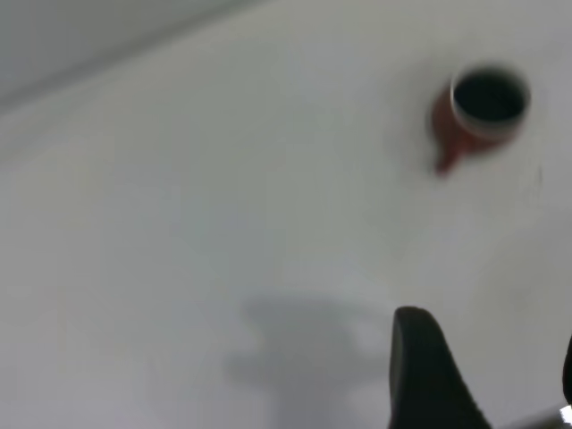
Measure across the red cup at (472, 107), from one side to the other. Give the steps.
Real span ≈ 8.2 cm
Edge pixels: (456, 75), (492, 147)
Apparent span = √((492 - 456)² + (147 - 75)²) = 80 px
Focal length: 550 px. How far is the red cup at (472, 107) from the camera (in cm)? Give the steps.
Distance from the camera = focal length × real span / apparent span = 550 × 8.2 / 80 = 56.4 cm
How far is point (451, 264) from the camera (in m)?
0.60
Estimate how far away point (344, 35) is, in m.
0.65
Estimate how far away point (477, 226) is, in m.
0.60
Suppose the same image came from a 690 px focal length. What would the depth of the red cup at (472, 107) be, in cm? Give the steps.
Distance from the camera = focal length × real span / apparent span = 690 × 8.2 / 80 = 70.7 cm
